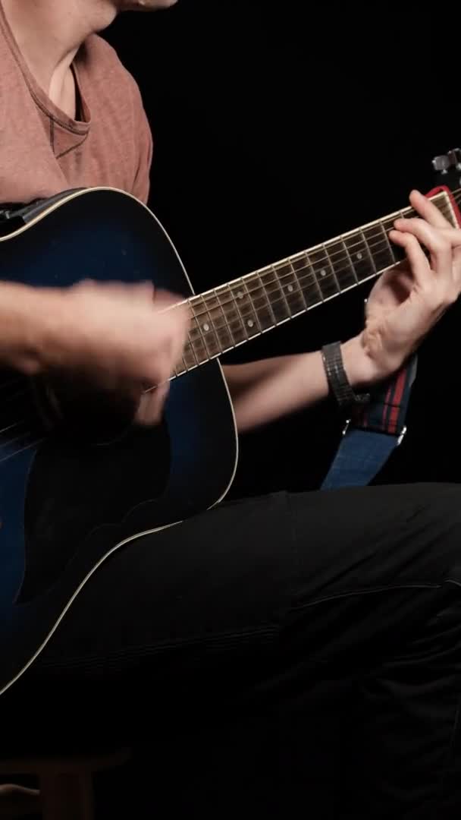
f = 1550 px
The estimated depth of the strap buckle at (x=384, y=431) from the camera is 142cm.
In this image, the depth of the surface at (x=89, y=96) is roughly 144cm.
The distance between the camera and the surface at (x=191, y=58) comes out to 171cm.
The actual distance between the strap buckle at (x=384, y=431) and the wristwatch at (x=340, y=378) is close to 6cm.
